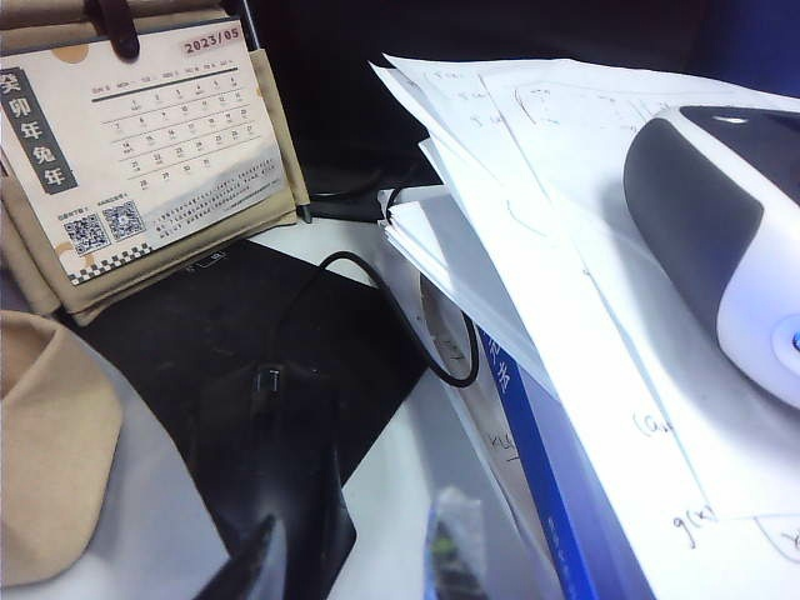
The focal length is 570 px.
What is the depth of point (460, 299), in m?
0.23
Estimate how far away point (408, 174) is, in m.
0.47
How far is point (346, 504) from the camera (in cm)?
24.0
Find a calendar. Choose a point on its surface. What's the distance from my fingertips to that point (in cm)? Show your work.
Where the fingertips would meet: pixel (354, 519), depth ≈ 9.6 cm
Calendar: pixel (134, 155), depth ≈ 32.0 cm
Forward = object depth − fingertip depth = 32.0 − 9.6 = 22.4 cm
Right of the fingertips ≈ -14.4 cm
Down from the fingertips ≈ -11.7 cm
Straight-line distance = √(forward² + right² + down²) = √(22.4² + (-14.4)² + (-11.7)²) = 29.1 cm
